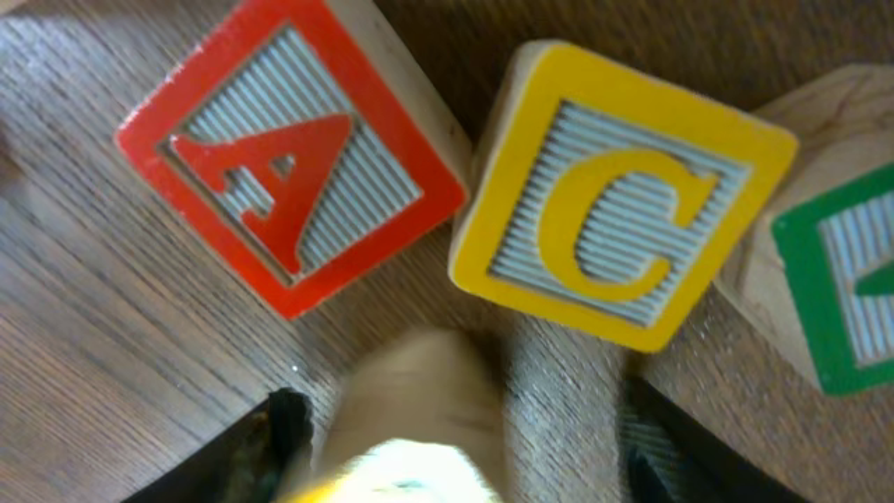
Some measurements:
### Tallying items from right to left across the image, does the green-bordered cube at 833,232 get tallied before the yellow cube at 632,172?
Yes.

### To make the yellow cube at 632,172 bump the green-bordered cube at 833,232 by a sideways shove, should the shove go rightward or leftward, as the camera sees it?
Rightward.

